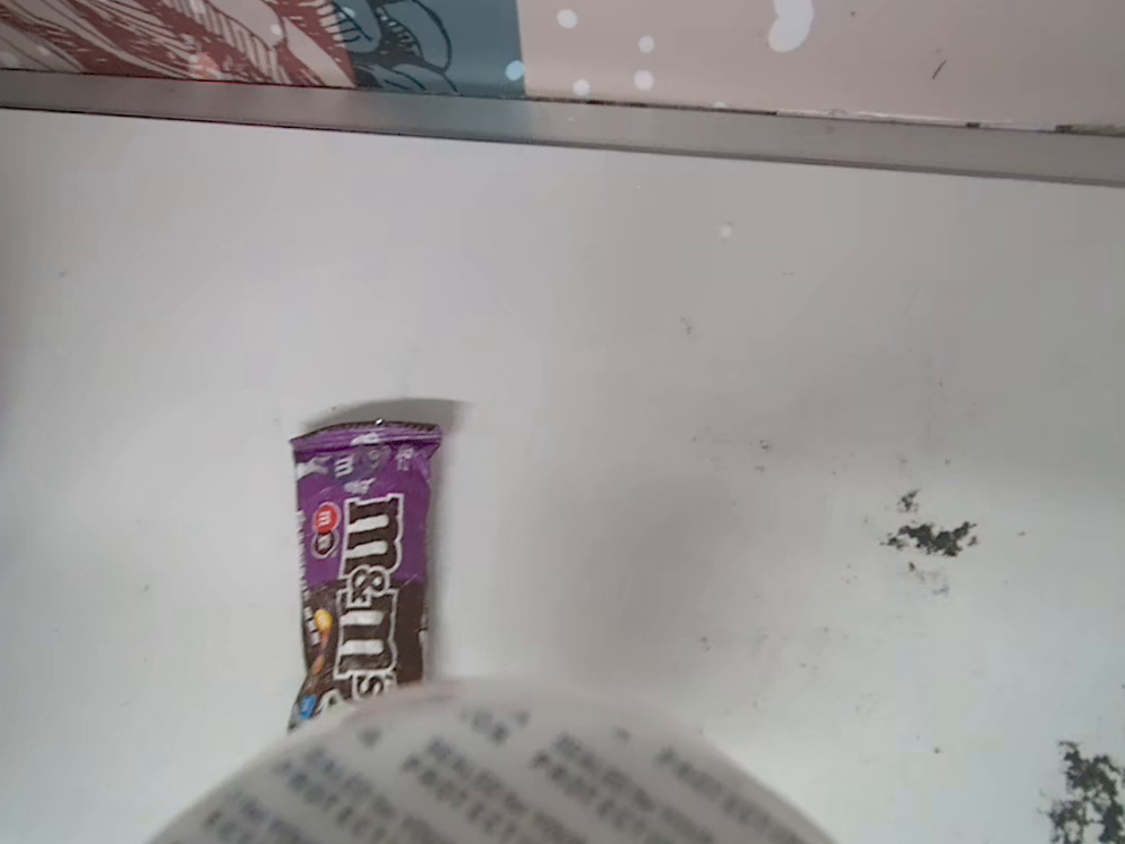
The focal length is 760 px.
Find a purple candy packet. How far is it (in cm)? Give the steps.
Position in the image: (365, 466)
Opposite edges: (301, 573), (426, 573)
Apparent span = 426 - 301 = 125 px
Physical span ≈ 4.7 cm
Distance from the camera = focal length * physical span / apparent span = 760 * 4.7 / 125 = 28.6 cm
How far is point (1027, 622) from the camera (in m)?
0.257
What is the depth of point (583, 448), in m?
0.297
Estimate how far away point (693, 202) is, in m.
0.316
